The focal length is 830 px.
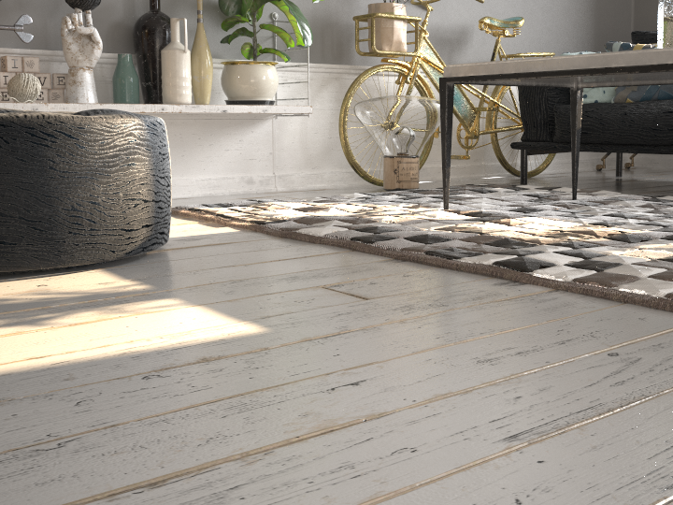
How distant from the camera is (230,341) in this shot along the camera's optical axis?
1.24 m

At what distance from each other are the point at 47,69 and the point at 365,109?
1.30 meters

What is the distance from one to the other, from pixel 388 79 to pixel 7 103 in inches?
77.5

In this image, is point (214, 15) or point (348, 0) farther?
point (348, 0)

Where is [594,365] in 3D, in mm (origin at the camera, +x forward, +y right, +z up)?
(1093, 342, -149)

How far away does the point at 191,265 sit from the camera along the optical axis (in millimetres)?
1895

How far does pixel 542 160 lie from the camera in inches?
185

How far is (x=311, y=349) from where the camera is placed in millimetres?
1196

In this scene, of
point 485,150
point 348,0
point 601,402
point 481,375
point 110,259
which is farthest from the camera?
point 485,150

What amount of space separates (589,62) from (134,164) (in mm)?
1257

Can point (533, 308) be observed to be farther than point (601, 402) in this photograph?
Yes

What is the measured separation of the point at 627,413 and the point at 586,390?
0.09 m

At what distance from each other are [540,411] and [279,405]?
0.29m

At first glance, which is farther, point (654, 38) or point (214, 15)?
point (654, 38)

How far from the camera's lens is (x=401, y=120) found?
356 centimetres

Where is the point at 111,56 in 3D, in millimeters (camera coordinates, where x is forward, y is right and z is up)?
(3313, -897, 783)

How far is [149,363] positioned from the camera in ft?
3.75

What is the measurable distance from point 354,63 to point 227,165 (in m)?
0.87

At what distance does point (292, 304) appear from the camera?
149 cm

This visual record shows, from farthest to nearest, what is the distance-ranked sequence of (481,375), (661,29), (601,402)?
(661,29)
(481,375)
(601,402)

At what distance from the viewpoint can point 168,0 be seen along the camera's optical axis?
3.45m

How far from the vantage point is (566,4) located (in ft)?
16.3

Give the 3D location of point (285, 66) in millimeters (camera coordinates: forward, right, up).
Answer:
(3717, -230, 840)
